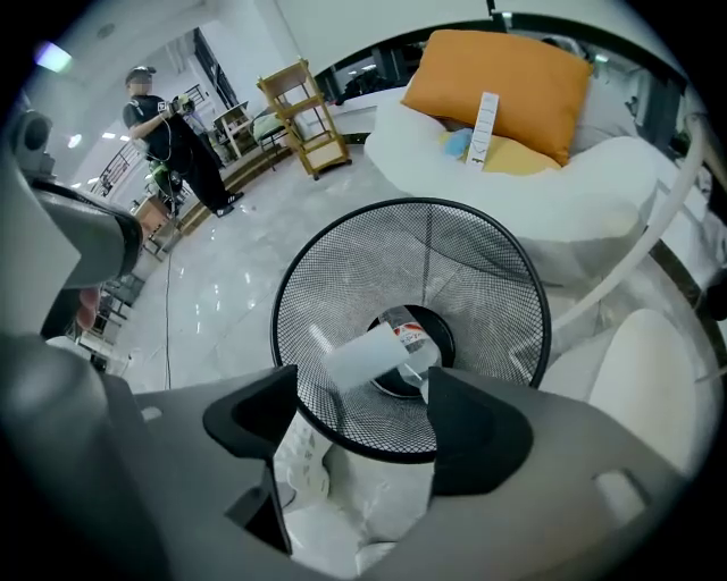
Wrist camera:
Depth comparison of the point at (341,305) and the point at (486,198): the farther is the point at (341,305).
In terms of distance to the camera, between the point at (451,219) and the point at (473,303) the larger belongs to the point at (473,303).
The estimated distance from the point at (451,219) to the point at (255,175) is 98 inches.
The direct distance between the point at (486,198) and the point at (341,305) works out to 16 inches.
